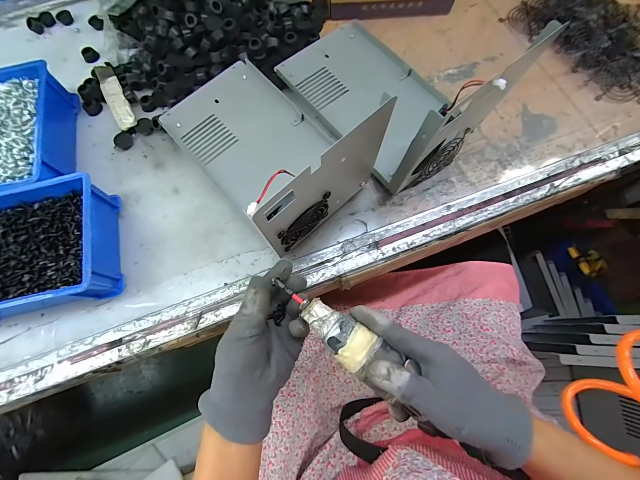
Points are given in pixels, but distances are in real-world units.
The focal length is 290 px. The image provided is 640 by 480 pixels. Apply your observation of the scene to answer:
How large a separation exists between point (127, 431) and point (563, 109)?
4.887ft

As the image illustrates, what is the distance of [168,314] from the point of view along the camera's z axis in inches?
14.03

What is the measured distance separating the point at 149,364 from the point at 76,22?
1.015 metres

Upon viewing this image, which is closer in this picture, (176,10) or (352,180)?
(352,180)

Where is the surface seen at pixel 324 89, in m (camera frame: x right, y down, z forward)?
(0.006, -0.222, 0.430)

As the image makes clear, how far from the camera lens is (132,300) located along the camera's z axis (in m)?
0.368

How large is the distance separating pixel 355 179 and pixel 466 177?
16.3 centimetres

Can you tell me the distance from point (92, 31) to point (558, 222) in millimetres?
991

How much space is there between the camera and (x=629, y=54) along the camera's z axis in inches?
16.46

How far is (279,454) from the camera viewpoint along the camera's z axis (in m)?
0.391

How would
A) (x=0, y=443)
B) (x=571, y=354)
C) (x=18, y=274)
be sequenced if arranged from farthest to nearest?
(x=0, y=443) → (x=571, y=354) → (x=18, y=274)

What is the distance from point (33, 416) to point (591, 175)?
149.5 cm

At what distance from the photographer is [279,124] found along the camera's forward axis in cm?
41.0

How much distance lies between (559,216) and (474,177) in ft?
1.300

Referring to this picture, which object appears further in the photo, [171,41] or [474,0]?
[474,0]

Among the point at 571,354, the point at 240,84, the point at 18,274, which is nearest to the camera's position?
the point at 18,274

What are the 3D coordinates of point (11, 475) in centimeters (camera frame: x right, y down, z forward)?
(-90.9, 69.2, 85.7)

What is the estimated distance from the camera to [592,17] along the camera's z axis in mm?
436

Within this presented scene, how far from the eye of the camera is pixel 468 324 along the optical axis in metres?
0.465

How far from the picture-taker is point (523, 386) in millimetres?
394

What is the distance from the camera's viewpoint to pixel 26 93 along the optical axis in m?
0.397

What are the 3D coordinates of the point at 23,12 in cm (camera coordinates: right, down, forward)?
(-51.9, -39.9, 51.0)

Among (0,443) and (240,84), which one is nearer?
(240,84)
